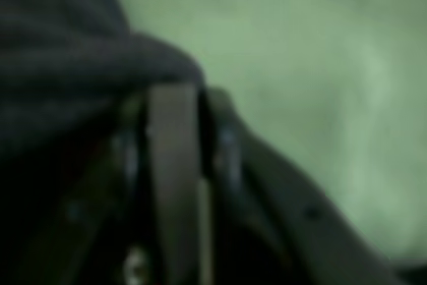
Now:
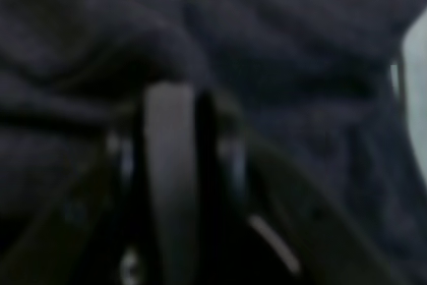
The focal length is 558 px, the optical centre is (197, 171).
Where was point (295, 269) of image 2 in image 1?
on the gripper
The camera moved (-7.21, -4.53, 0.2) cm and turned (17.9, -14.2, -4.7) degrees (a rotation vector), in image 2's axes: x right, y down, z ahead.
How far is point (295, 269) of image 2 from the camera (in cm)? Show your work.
Same point in image 1: it moves with the camera, so can't triangulate
Estimated depth ≈ 7.5 cm
